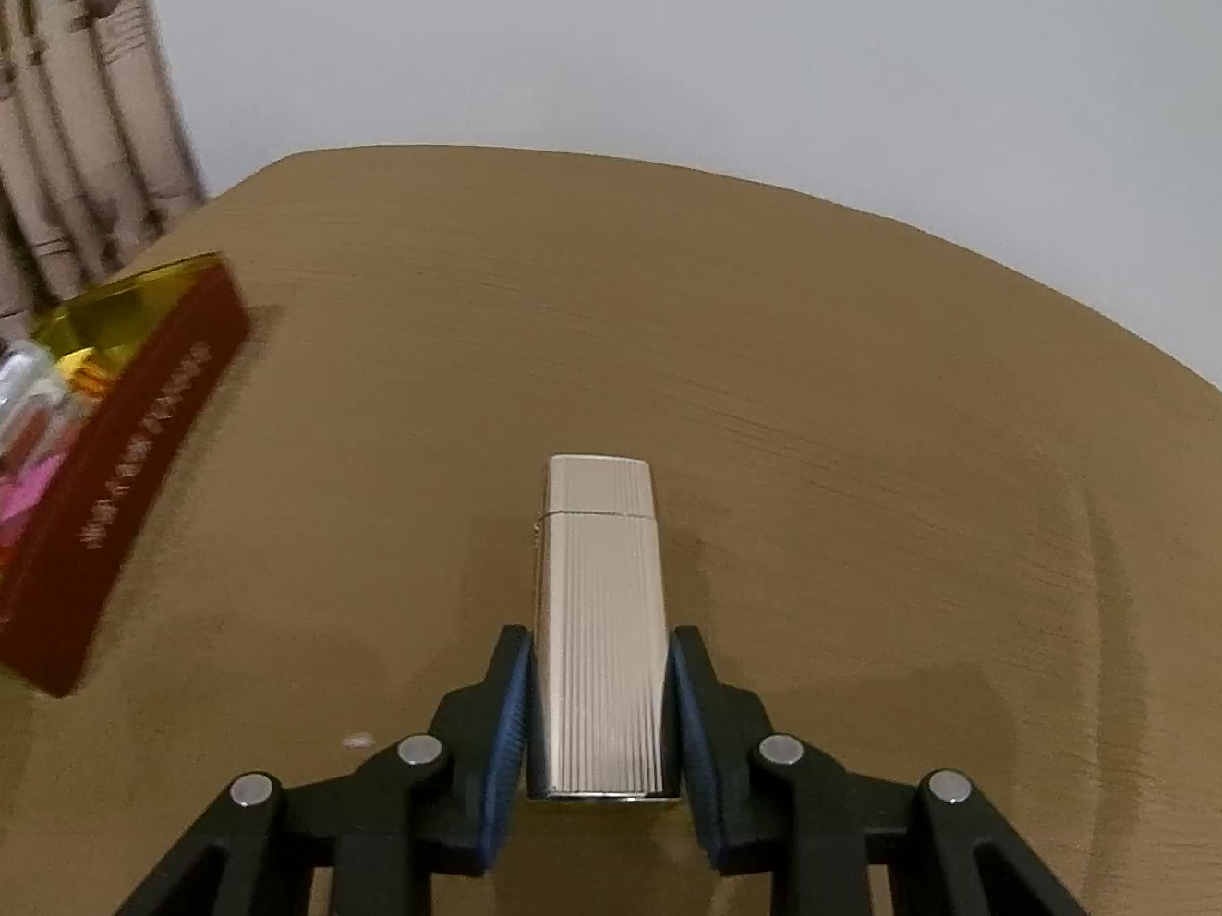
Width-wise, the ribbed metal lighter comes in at 2.7 centimetres.
